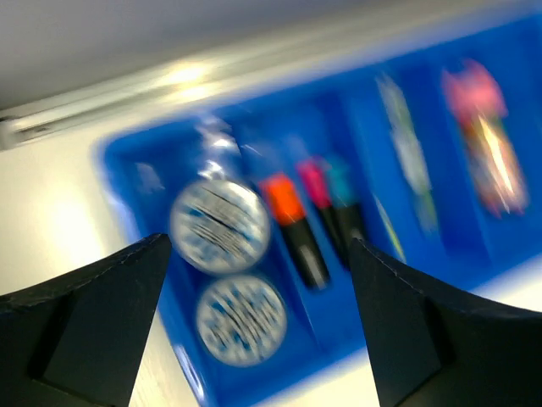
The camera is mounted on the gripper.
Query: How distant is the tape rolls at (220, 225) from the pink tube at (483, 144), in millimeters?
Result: ~242mm
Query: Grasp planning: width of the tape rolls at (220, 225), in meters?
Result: ~0.065m
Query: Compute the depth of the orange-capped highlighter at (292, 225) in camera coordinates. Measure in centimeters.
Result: ~28.1cm
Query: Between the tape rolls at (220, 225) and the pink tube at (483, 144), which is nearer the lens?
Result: the tape rolls
